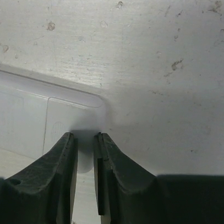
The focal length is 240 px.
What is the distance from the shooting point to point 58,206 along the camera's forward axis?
0.077 meters

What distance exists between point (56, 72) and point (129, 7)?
0.060 m

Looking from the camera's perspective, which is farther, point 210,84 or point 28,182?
point 210,84

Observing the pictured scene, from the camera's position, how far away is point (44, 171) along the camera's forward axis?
83mm

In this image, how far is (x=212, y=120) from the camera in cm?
14.6

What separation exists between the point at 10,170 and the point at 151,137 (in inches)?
4.67

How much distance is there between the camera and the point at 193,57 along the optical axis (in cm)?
13.4

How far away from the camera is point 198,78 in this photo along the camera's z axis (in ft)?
0.453

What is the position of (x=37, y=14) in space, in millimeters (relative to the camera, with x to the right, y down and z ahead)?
(-45, -59, 140)

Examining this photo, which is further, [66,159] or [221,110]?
[221,110]

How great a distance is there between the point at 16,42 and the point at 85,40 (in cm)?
4.7

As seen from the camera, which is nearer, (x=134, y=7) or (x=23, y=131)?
(x=134, y=7)

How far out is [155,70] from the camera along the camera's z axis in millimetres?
141

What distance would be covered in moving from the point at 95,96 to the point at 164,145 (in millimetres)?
54

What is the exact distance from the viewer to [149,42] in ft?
0.444

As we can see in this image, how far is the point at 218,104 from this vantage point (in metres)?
0.141

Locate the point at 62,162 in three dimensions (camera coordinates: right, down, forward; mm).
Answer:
(-20, 20, 94)

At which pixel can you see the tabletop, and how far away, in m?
(188, 41), 0.132 m
